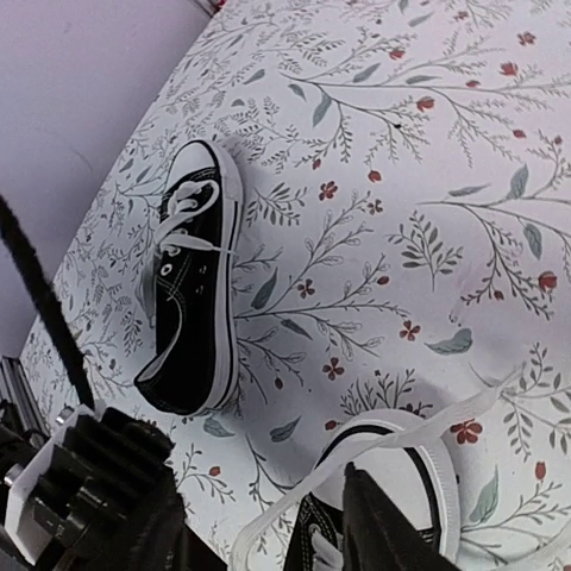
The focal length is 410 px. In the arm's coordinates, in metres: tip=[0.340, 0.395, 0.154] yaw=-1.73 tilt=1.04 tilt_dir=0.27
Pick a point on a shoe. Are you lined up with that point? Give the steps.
Shoe: pixel (189, 380)
Spot straight below the gripper: (397, 472)
Error right in the picture ≈ -0.135 m
Error up in the picture ≈ 0.066 m
Picture right, in the arm's axes = (cos(yaw), sin(yaw)) = (cos(-1.73), sin(-1.73)) = (-0.159, -0.987)
Picture up, in the arm's axes = (-sin(yaw), cos(yaw)) = (0.987, -0.159)
Move = error right * picture right + error up * picture up = -0.135 * (-0.159, -0.987) + 0.066 * (0.987, -0.159) = (0.087, 0.123) m
Target = tip + move = (0.340, 0.395) + (0.087, 0.123) = (0.427, 0.518) m
Length of the move = sqrt(0.087^2 + 0.123^2) = 0.151 m
Lined up (within 0.02 m)? 0.151 >= 0.02, so no
